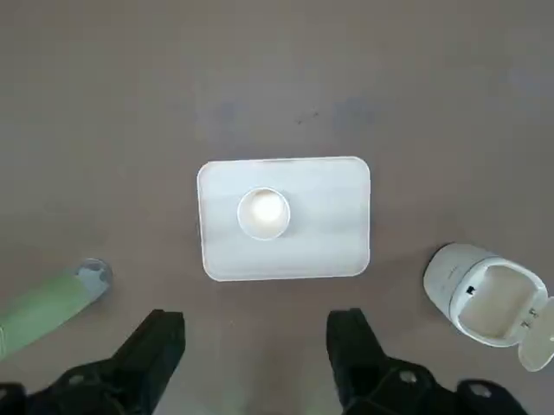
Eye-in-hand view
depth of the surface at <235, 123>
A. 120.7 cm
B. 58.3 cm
B. 58.3 cm
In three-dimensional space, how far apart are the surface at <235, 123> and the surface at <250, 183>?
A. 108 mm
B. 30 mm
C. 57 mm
A. 108 mm
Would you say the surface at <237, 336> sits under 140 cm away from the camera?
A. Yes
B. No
A. Yes
